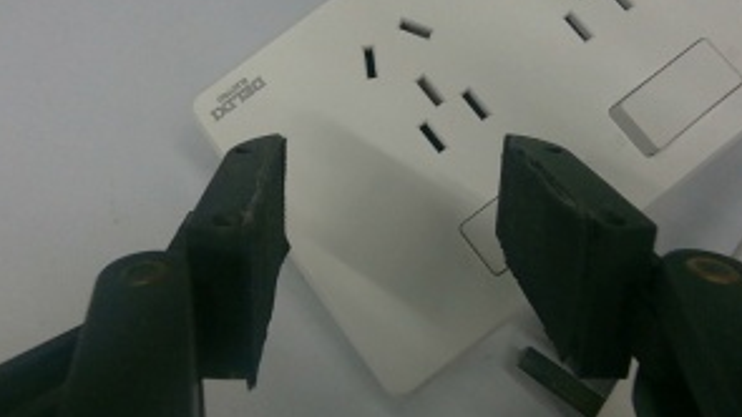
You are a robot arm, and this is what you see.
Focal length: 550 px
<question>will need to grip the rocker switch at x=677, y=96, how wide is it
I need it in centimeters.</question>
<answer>Approx. 1.4 cm</answer>
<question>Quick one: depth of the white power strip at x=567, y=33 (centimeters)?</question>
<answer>Approx. 12.7 cm</answer>
